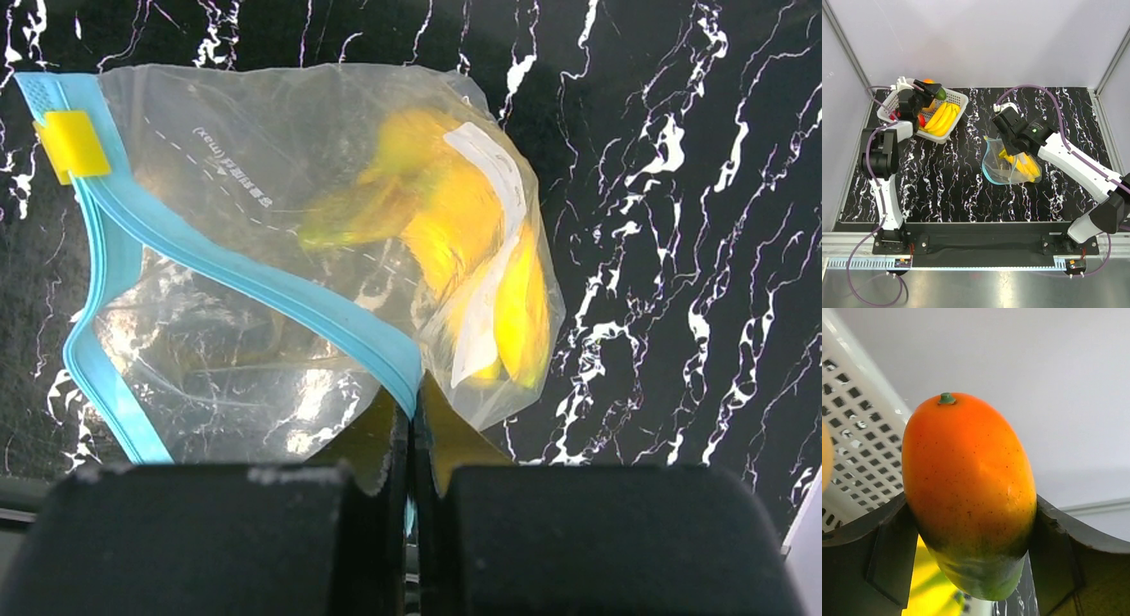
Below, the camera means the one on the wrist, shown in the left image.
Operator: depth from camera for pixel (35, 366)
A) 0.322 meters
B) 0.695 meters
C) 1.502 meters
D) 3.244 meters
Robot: A
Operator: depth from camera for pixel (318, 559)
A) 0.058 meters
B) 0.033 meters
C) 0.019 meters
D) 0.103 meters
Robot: B
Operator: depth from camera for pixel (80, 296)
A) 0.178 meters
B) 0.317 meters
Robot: B
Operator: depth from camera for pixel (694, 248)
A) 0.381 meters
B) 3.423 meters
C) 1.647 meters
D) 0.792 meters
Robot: A
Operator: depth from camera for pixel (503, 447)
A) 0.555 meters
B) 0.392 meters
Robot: B
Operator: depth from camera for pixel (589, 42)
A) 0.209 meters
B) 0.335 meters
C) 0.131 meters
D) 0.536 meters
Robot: B
